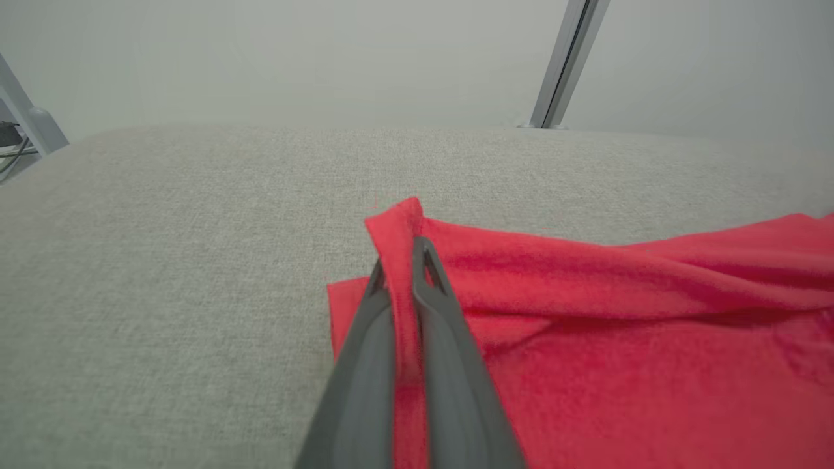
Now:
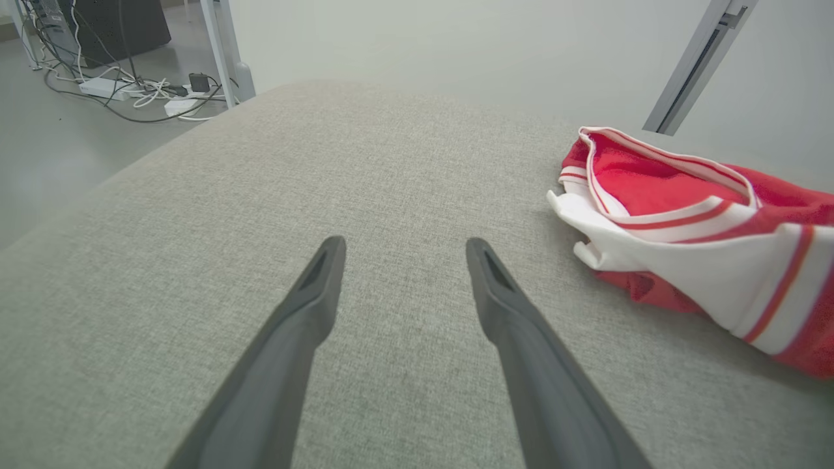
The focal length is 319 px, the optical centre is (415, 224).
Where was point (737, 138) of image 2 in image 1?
[628, 103]
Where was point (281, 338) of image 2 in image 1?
moved
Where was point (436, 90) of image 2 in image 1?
[303, 100]
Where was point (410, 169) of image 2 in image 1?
[196, 337]
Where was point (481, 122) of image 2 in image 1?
[334, 177]
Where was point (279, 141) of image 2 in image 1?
out of view
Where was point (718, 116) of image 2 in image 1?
[607, 84]
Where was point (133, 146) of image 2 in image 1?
out of view
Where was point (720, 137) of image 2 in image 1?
[613, 105]
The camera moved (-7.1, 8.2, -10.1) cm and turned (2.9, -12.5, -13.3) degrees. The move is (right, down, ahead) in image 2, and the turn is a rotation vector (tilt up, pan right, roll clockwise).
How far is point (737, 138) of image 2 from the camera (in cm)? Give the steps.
Same point in image 1: (628, 103)
Lens distortion: too large to triangulate
Depth by eye ≈ 60.9 cm
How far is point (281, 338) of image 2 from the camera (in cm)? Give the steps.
Same point in image 1: it moved, so can't triangulate
Depth by eye ≈ 6.8 cm
